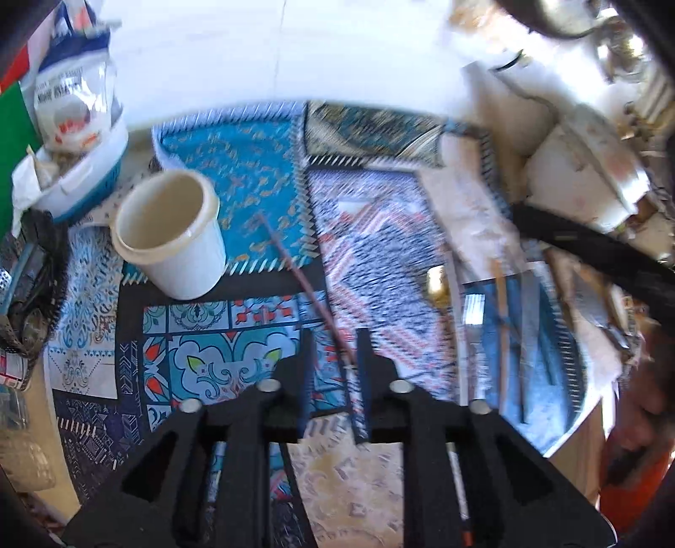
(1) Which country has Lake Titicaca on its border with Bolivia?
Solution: Peru
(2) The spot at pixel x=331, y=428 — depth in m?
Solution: 0.200 m
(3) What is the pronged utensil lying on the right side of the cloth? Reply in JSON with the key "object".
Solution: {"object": "fork"}
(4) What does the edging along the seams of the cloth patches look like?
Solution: It has a row of short, pale, slanted stitch-like stripes.
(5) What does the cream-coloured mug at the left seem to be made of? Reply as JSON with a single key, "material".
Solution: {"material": "ceramic"}
